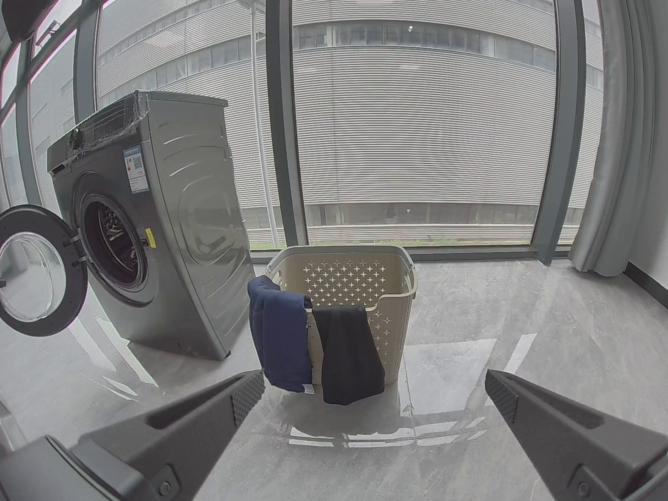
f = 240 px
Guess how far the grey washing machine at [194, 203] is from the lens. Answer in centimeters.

Approximately 58.6 cm.

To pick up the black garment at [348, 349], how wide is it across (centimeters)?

Maybe 12.9 cm.

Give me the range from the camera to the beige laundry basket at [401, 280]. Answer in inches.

About 27.9 in from the camera.

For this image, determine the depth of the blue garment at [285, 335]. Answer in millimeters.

I'd say 489 mm.

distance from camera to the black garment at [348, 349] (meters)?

Maybe 0.506 m.

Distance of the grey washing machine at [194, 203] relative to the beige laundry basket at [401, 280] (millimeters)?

656 mm

